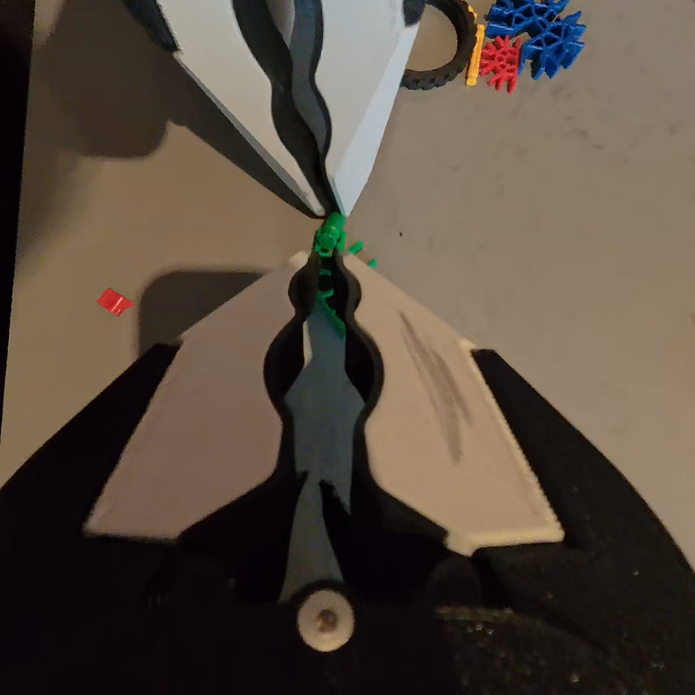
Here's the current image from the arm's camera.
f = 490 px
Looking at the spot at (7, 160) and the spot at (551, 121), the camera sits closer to the spot at (551, 121).
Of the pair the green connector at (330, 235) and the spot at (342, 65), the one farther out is the green connector at (330, 235).
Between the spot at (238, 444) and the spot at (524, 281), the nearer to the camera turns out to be the spot at (238, 444).
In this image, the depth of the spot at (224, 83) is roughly 121 mm.
